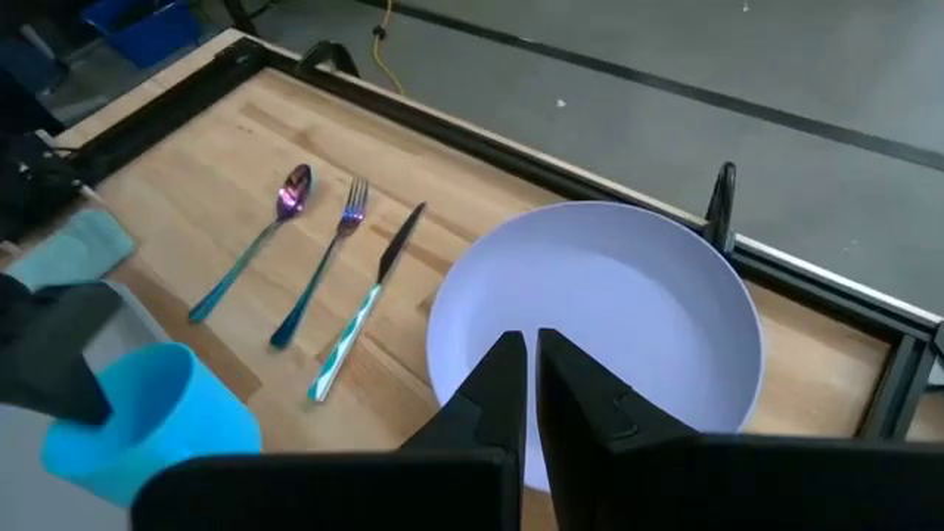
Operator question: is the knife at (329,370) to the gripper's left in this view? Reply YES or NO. YES
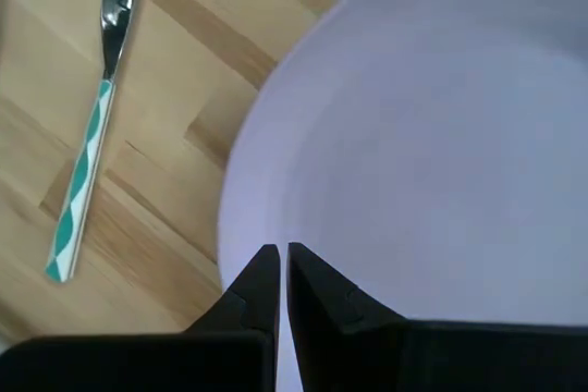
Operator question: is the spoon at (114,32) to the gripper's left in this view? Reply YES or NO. YES
